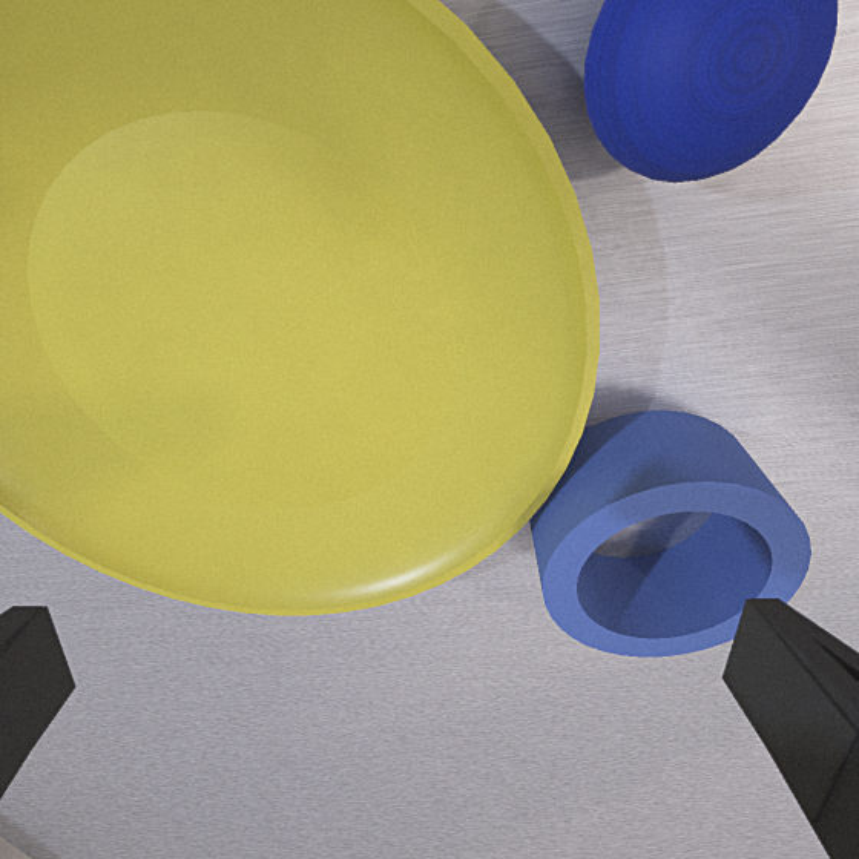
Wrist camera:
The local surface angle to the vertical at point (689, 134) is 53 degrees.
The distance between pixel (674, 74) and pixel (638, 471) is 12.7 centimetres.
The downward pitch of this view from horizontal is 56 degrees.
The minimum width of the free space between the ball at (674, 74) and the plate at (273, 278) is 1.1 centimetres.
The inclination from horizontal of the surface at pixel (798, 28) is 23 degrees.
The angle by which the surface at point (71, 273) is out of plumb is 90 degrees.
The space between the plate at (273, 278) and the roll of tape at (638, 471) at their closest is 0.5 centimetres.
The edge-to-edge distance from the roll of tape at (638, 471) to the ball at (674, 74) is 9.6 centimetres.
